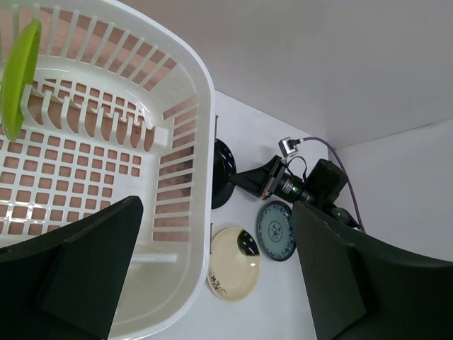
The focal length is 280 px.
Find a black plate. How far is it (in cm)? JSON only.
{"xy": [224, 159], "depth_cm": 61.8}
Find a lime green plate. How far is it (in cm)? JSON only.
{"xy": [23, 56], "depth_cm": 28.0}
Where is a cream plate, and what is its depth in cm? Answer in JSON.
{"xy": [235, 263], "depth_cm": 60.1}
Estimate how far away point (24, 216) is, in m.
0.37
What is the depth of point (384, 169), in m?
0.88
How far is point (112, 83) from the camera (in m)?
0.49
